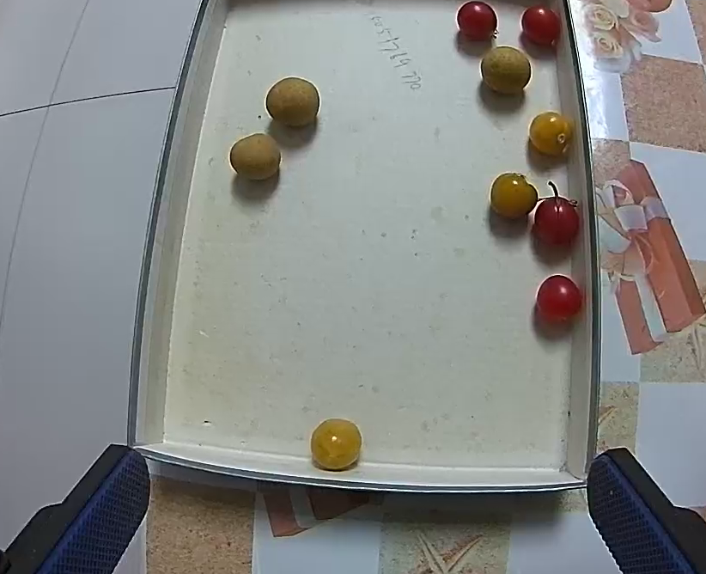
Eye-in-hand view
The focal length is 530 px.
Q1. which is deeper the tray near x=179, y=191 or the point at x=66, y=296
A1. point at x=66, y=296

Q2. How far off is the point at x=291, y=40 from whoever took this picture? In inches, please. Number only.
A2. 11.5

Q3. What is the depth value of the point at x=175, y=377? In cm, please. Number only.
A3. 26.2

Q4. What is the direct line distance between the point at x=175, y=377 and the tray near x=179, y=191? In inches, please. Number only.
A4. 3.9

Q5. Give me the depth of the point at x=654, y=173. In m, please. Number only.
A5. 0.256

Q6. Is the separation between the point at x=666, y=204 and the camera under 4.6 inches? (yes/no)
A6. no

